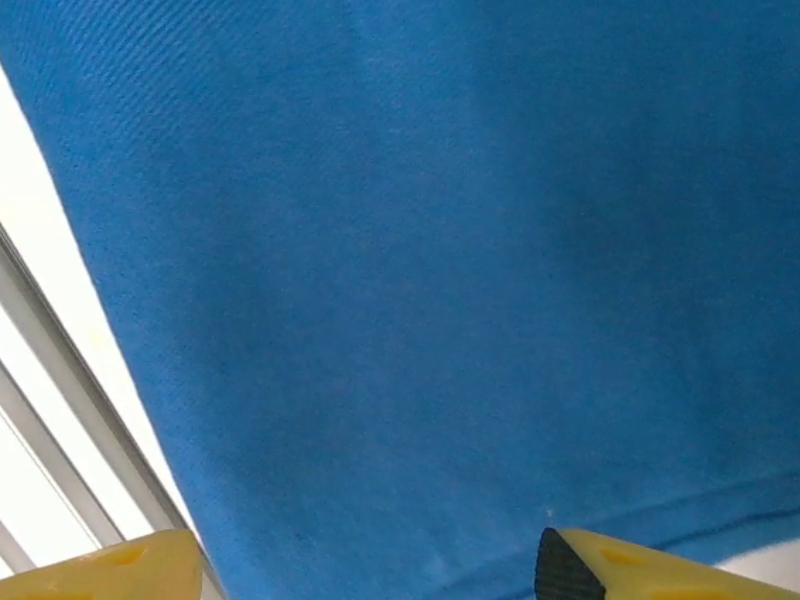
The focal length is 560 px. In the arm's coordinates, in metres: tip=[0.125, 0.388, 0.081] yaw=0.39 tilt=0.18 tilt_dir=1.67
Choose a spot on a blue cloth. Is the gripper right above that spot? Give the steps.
Blue cloth: pixel (458, 272)
Going straight down, the gripper lands at: (360, 423)
Error right in the picture ≈ 0.025 m
Error up in the picture ≈ 0.040 m
Picture right, in the arm's axes = (cos(yaw), sin(yaw)) = (cos(0.39), sin(0.39)) = (0.925, 0.380)
Picture up, in the arm's axes = (-sin(yaw), cos(yaw)) = (-0.380, 0.925)
Move = error right * picture right + error up * picture up = 0.025 * (0.925, 0.380) + 0.040 * (-0.380, 0.925) = (0.008, 0.047) m
Goal = tip + move = (0.125, 0.388) + (0.008, 0.047) = (0.133, 0.435) m
Distance to move = sqrt(0.008^2 + 0.047^2) = 0.048 m
Lined up (within 0.02 m)? 0.048 >= 0.02, so no
